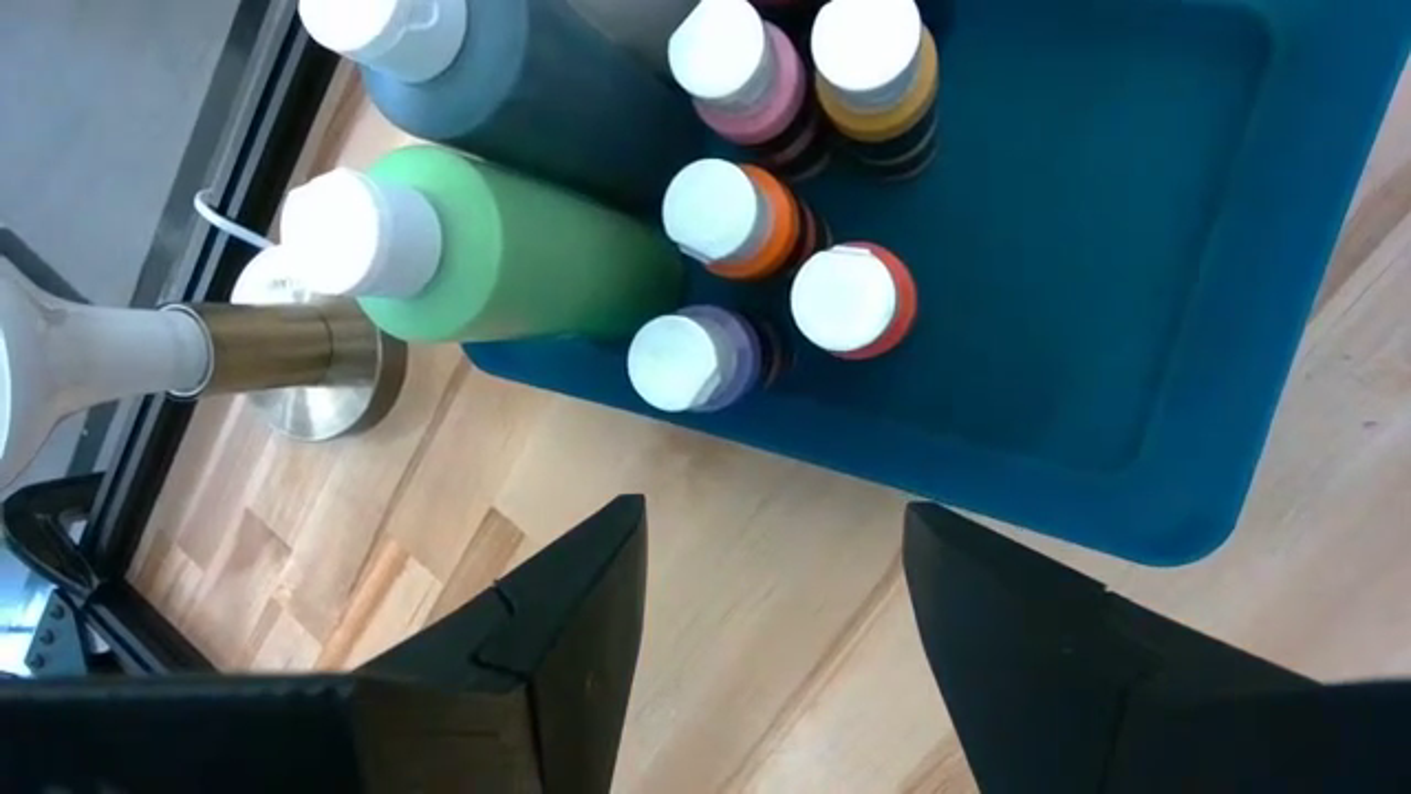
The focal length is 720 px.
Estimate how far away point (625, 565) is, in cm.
8.9
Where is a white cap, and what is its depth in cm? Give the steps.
Pixel: (400, 34)
Edges: (316, 40), (464, 40)
Size in the image = 464 - 316 = 148 px
Real size ≈ 3.0 cm
Distance = focal length × real size / size in the image = 720 × 3.0 / 148 = 14.6 cm
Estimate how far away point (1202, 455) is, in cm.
21.4
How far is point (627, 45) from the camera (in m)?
0.222
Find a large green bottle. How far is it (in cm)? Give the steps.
Pixel: (477, 254)
Edges: (452, 341), (508, 174)
Size in the image = √((508 - 452)² + (341 - 174)²) = 176 px
Real size ≈ 4.5 cm
Distance = focal length × real size / size in the image = 720 × 4.5 / 176 = 18.4 cm
